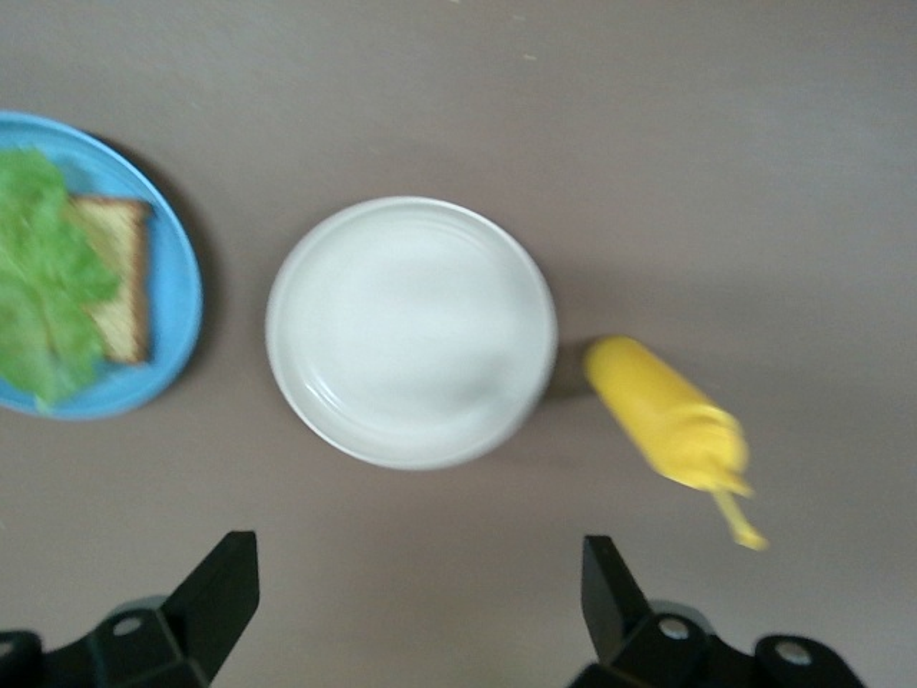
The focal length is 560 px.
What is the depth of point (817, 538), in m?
0.491
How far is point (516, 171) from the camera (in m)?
0.378
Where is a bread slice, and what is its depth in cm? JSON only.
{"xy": [112, 221], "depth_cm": 35.4}
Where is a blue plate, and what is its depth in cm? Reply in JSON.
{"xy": [90, 165], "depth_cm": 34.3}
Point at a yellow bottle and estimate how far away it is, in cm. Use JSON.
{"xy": [685, 436], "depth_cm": 29.5}
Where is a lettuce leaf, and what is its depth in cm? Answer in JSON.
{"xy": [52, 273], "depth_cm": 34.6}
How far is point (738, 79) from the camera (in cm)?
36.8
